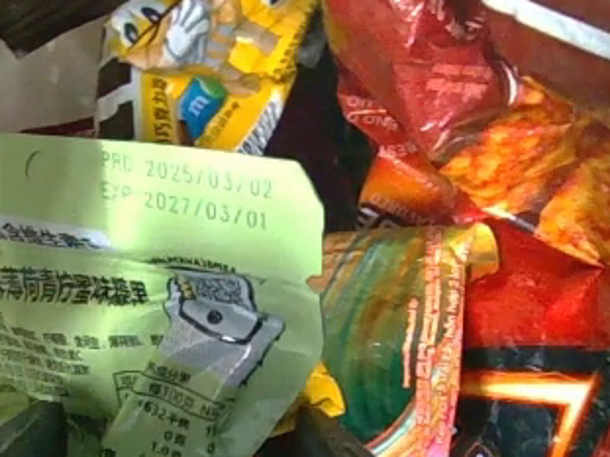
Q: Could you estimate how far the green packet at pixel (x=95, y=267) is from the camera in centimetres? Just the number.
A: 12.6
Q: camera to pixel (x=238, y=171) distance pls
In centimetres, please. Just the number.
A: 11.5
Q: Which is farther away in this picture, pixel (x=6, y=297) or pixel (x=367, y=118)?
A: pixel (x=367, y=118)
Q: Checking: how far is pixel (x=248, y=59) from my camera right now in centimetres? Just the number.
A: 15.9
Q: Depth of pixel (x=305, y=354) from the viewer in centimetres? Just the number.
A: 13.0
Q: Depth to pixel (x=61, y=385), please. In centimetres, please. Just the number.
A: 13.8
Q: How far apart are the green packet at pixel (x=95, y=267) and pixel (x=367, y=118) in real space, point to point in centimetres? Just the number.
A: 7.3
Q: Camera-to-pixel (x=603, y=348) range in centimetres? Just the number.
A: 16.9
